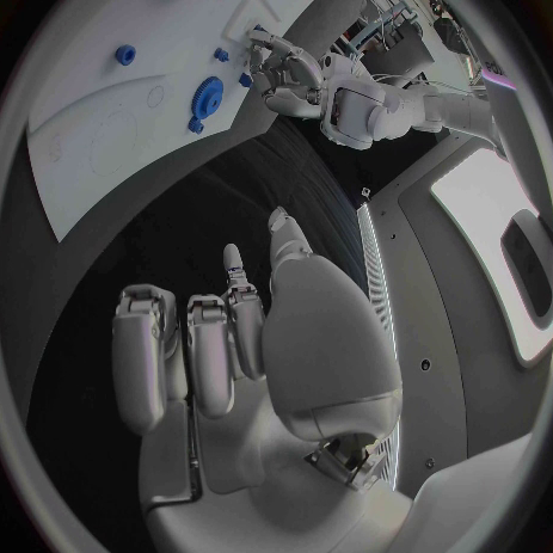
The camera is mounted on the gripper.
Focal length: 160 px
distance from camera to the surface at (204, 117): 20.4 cm
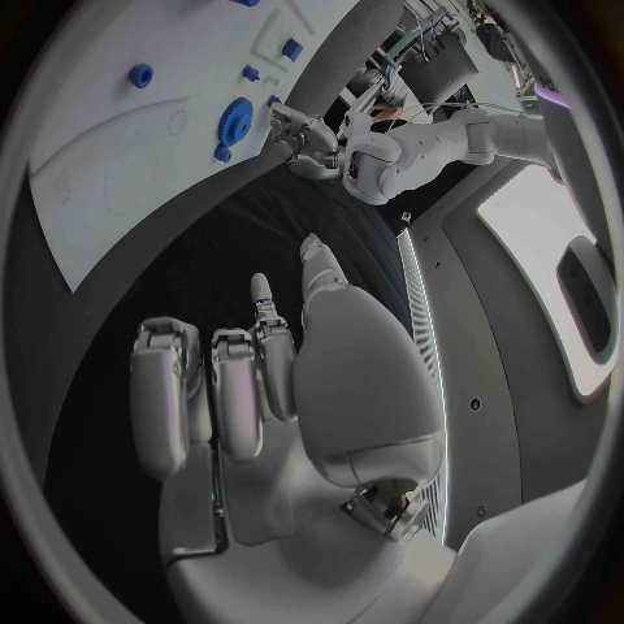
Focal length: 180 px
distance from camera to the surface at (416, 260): 216.7 cm
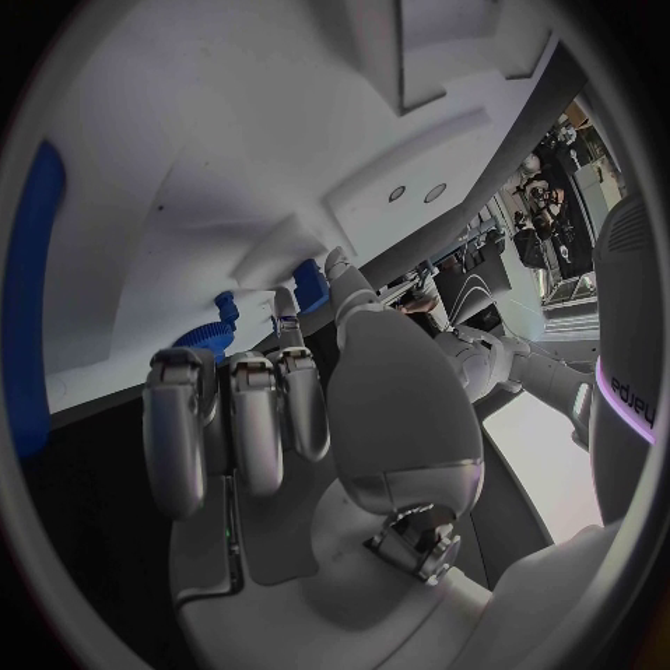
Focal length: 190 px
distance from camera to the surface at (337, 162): 6.8 cm
